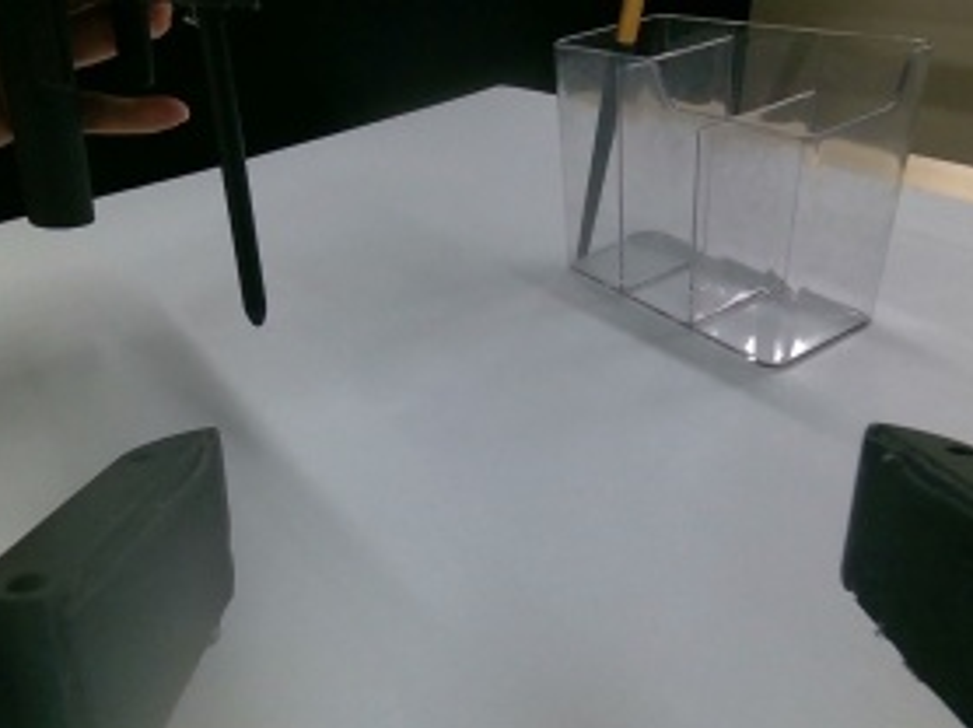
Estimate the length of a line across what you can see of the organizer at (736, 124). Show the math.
True size ≈ 12.7 cm
Edge pixels: (566, 175), (894, 207)
Apparent size = sqrt((894 - 566)^2 + (207 - 175)^2) = 330 px
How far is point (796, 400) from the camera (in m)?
0.258
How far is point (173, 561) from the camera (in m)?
0.067
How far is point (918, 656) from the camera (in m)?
0.083
